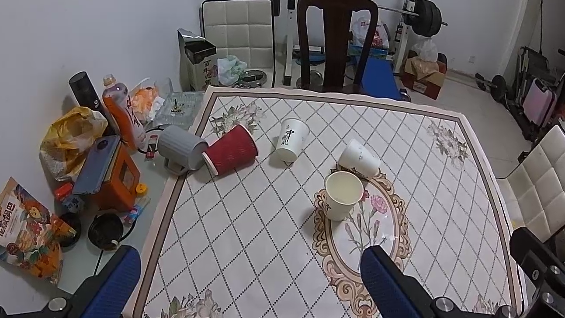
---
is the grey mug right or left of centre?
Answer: Left
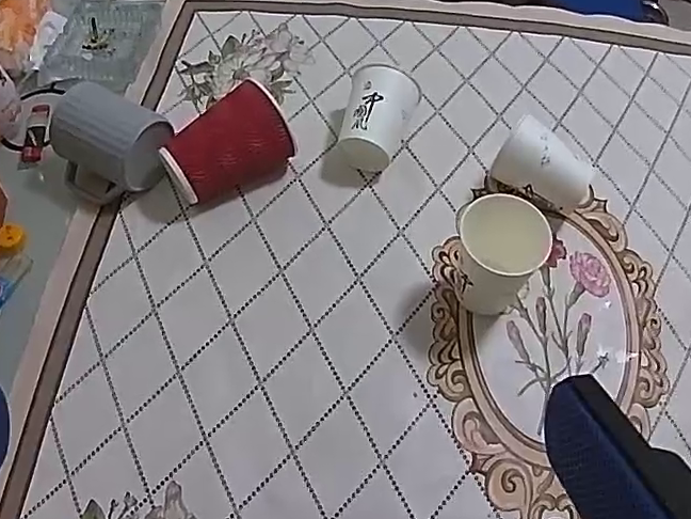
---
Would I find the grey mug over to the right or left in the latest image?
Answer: Left
